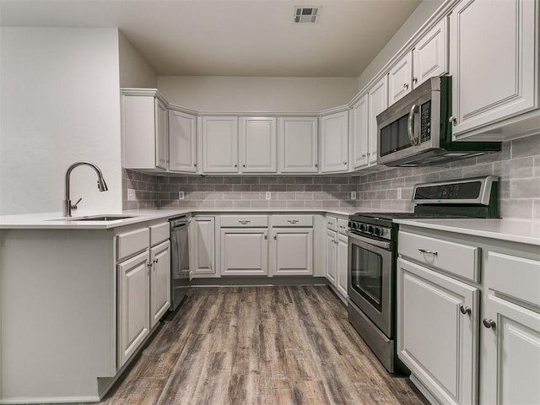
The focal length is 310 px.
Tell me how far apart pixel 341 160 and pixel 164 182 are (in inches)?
92.7

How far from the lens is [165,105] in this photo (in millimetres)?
3557

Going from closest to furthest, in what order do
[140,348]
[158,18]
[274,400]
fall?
[274,400], [140,348], [158,18]

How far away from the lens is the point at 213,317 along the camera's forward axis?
277 cm

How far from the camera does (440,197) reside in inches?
87.0

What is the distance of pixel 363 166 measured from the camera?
327cm

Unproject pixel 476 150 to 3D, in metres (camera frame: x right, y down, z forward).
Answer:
(1.19, -0.30, 1.78)

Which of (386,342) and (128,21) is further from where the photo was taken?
(128,21)

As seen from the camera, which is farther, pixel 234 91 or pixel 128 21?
pixel 234 91

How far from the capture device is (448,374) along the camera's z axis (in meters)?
1.34

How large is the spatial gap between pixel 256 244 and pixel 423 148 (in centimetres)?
231

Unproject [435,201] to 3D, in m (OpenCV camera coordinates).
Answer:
(1.21, -0.01, 2.26)

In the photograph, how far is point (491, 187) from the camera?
179 cm

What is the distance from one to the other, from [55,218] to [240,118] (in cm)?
249

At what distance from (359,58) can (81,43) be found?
9.83 ft

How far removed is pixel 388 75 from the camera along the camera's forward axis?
2.58m

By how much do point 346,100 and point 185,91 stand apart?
223 centimetres

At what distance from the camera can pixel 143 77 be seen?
3672 millimetres

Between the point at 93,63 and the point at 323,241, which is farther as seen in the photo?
the point at 323,241

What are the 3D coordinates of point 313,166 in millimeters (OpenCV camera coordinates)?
(567, -468, 4027)

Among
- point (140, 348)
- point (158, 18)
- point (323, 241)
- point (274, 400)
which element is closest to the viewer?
point (274, 400)

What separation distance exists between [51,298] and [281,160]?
2.92 m

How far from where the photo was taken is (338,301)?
3193 mm
